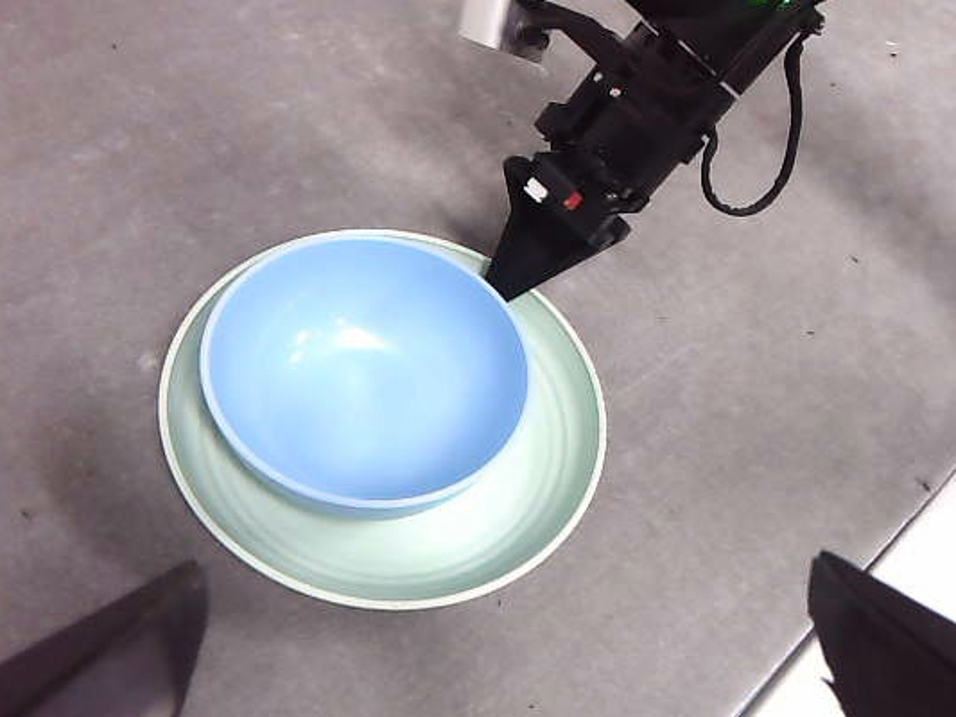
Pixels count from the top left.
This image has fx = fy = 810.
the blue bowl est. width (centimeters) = 13.5
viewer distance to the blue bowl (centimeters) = 40.0
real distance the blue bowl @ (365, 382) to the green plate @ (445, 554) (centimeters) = 9.7
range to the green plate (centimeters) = 35.8
